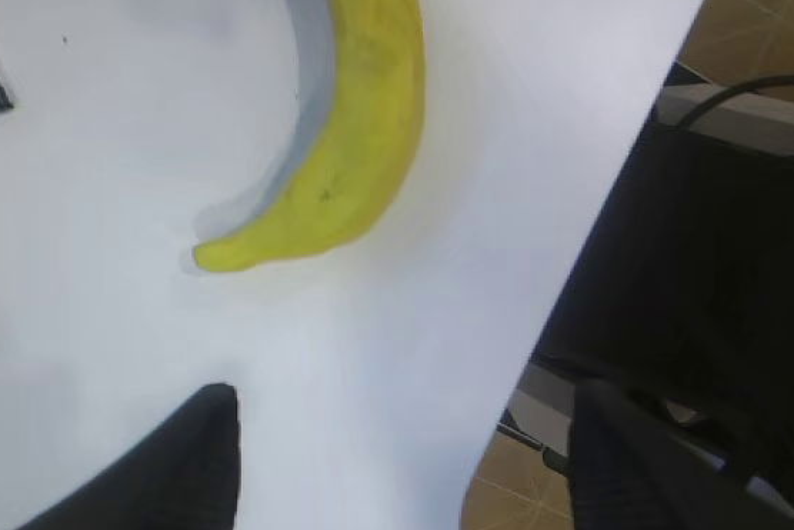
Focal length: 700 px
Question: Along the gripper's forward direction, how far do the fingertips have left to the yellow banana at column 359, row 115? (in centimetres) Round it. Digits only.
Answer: 15

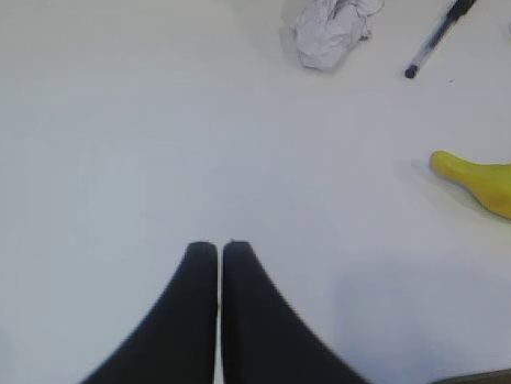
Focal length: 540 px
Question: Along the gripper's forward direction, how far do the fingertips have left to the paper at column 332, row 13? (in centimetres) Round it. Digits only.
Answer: 37

